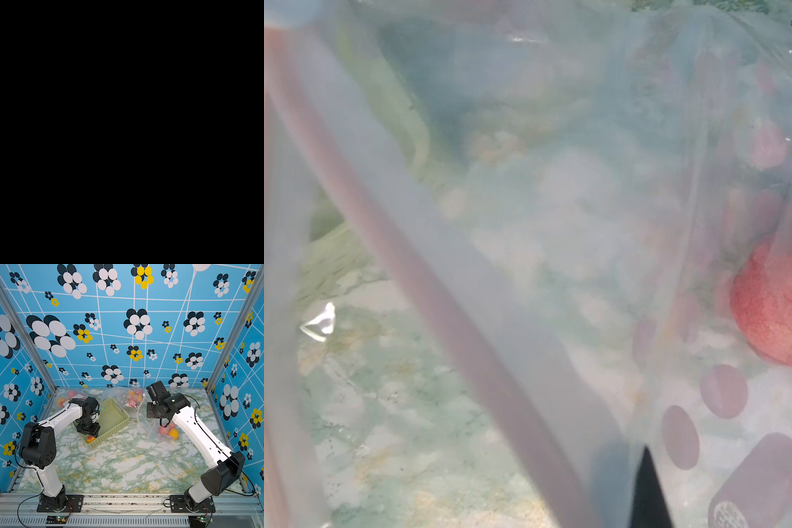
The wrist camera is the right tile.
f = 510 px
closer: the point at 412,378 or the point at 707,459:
point at 707,459
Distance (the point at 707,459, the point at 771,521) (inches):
2
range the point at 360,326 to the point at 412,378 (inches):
2
